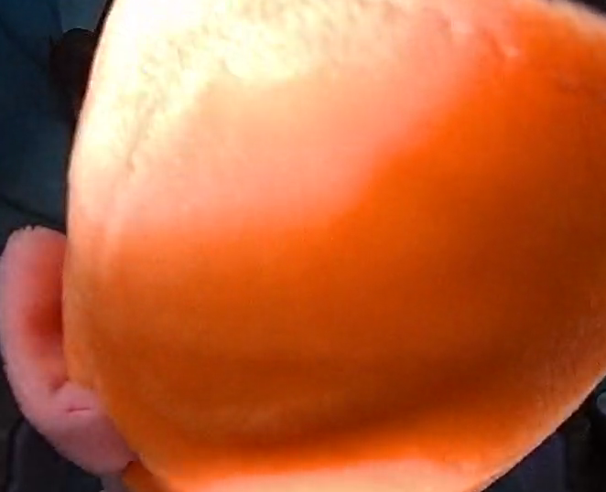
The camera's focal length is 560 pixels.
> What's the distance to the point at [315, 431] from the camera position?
76 mm
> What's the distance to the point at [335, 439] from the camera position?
76 mm
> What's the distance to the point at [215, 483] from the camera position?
81 mm
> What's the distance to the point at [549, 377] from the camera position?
68 mm
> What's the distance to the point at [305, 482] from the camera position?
78 mm
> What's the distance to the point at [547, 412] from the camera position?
71 mm
